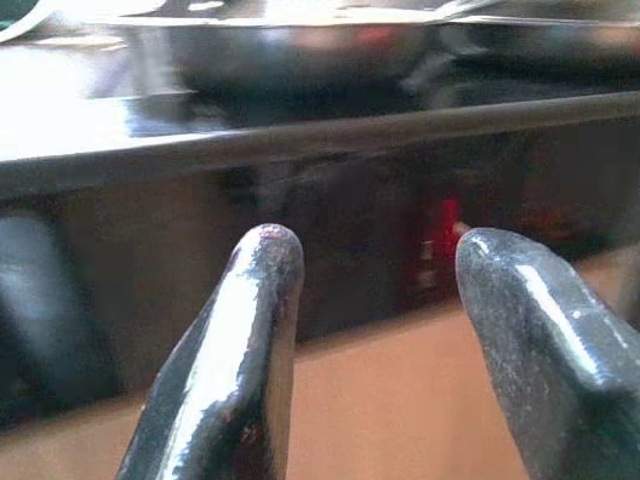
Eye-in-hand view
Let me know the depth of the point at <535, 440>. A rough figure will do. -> about 7 cm
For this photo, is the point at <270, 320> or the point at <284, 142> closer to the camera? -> the point at <270, 320>
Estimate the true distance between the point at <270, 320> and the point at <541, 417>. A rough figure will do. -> about 4 cm
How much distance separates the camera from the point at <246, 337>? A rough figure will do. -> about 6 cm
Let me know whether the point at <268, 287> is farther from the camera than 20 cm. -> no
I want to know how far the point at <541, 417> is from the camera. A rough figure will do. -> about 7 cm
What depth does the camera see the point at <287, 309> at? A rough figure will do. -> about 8 cm
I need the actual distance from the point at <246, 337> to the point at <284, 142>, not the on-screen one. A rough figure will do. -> about 14 cm
